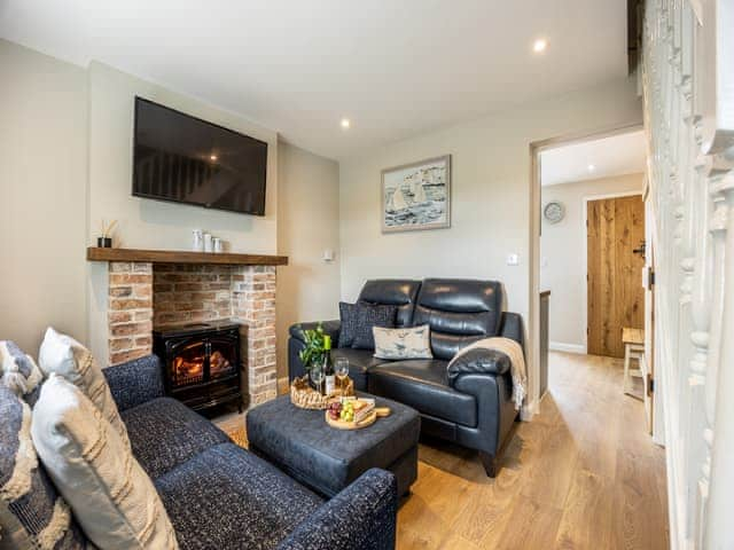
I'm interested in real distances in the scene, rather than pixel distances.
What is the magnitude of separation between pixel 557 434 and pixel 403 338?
130 centimetres

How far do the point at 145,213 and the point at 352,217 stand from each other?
2.15 m

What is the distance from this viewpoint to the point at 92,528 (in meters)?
0.63

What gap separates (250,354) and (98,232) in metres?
1.42

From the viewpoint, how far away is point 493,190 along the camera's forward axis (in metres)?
2.85

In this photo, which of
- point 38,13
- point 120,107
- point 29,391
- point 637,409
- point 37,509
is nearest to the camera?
point 37,509

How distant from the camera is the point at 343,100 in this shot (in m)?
2.61

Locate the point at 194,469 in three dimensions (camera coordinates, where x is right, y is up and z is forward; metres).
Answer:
(-0.65, -0.73, 1.21)

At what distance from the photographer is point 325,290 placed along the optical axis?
386 cm

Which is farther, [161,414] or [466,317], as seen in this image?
[466,317]

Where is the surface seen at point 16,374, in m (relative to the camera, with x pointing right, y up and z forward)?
(-1.24, -0.35, 1.14)

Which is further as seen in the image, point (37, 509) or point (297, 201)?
point (297, 201)

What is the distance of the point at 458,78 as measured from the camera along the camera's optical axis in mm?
2314

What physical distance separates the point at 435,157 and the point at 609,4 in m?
1.66

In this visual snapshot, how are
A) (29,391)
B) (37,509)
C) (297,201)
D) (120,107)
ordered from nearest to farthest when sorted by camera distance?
(37,509) → (29,391) → (120,107) → (297,201)

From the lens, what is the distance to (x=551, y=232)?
487 centimetres

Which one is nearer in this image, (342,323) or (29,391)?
(29,391)

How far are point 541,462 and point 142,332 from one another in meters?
2.74

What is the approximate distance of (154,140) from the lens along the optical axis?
2.25 meters

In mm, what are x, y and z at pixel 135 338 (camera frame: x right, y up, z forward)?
(-1566, -431, 2182)

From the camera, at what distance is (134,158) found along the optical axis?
7.17 feet

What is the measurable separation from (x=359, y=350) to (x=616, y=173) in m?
4.15

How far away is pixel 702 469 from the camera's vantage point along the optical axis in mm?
526
